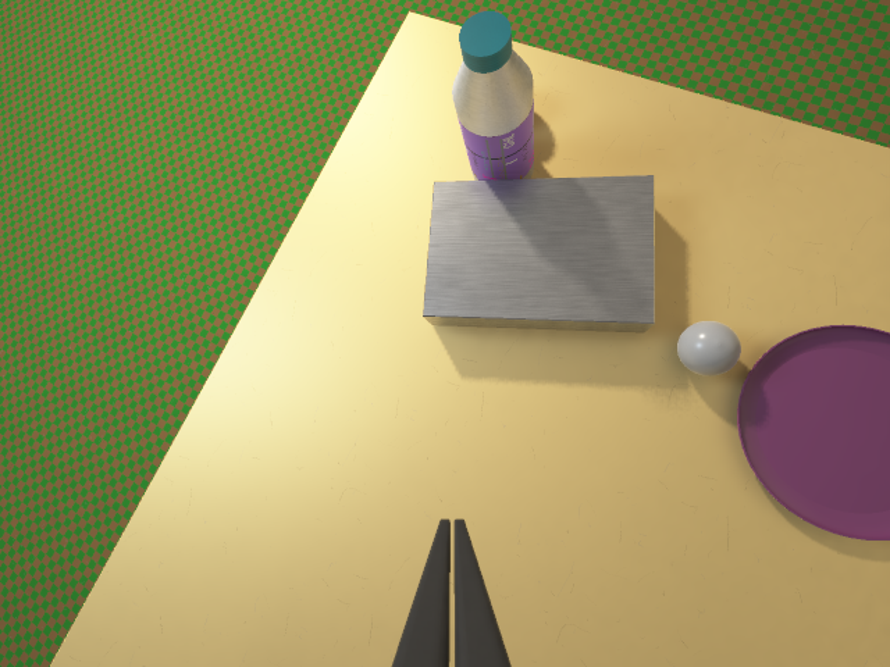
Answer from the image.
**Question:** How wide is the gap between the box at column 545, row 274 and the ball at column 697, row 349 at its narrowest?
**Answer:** 21 millimetres.

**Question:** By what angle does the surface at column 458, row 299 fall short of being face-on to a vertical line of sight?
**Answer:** 0 deg.

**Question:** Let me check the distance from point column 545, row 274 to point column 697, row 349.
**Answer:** 114 millimetres.

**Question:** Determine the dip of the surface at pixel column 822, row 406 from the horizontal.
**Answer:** 0 deg.

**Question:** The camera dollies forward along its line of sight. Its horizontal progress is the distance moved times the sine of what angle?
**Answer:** 15 deg.

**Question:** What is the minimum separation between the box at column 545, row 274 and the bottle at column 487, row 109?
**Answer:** 4 millimetres.

